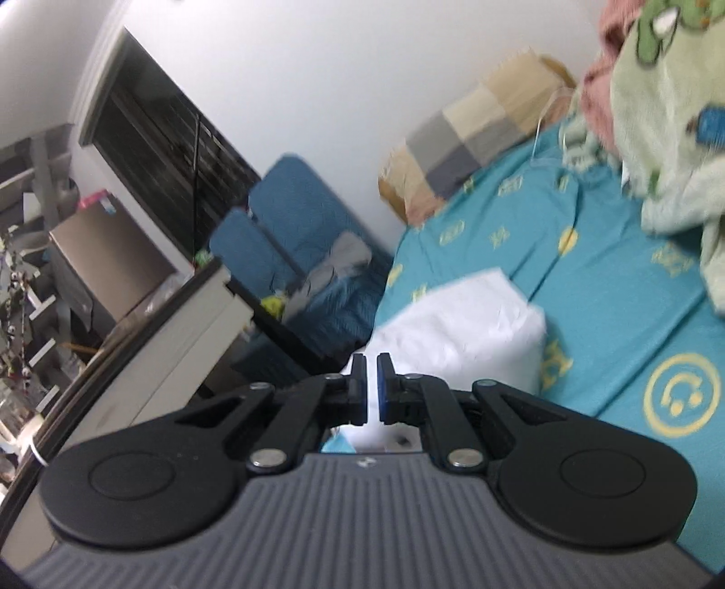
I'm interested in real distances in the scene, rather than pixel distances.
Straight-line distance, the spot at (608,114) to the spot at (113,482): 0.621 meters.
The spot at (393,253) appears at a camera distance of 1.509 meters.
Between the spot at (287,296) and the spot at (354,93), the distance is 0.891 meters.
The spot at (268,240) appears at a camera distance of 1.541 meters.
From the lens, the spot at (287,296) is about 1.418 meters away.
